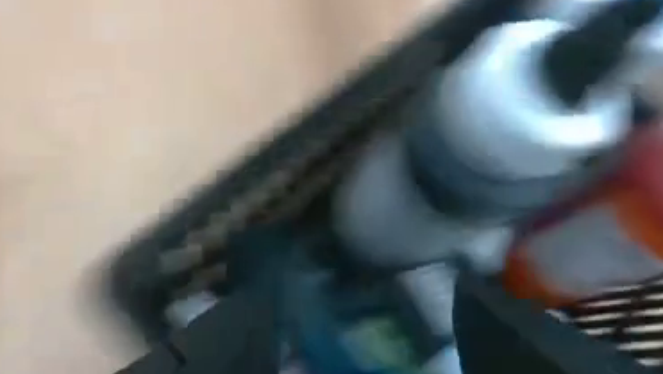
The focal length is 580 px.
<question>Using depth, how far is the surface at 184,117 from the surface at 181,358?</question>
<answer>Roughly 0.13 metres.</answer>
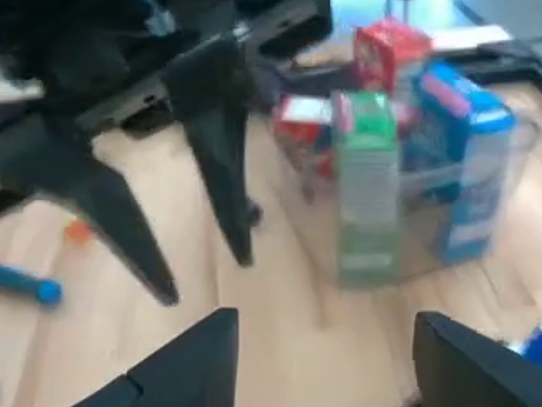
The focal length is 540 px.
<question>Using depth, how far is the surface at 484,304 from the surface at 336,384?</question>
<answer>Roughly 0.13 metres.</answer>
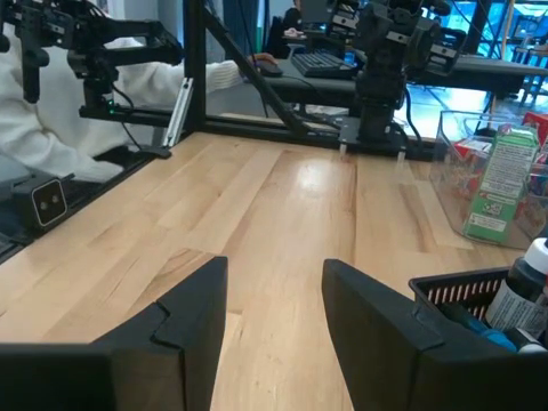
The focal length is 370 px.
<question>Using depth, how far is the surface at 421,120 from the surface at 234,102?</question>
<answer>Roughly 0.44 metres.</answer>
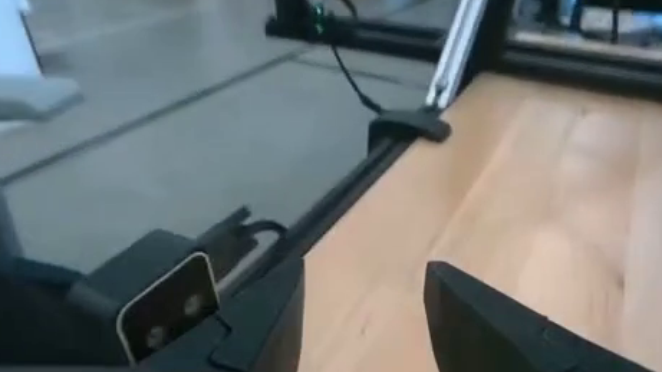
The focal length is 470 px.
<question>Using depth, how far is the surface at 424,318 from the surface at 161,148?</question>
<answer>Roughly 1.81 metres.</answer>
